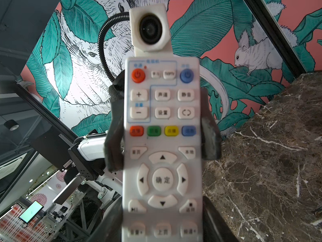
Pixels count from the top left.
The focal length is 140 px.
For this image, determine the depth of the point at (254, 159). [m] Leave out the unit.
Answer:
0.459
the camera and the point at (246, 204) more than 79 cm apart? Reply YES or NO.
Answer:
NO
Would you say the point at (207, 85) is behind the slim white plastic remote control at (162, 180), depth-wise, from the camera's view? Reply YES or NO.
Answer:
YES
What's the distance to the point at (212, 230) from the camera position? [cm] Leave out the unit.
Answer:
6.3
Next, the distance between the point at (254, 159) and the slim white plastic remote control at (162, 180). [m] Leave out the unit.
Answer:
0.509
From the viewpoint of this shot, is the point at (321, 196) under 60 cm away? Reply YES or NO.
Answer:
YES
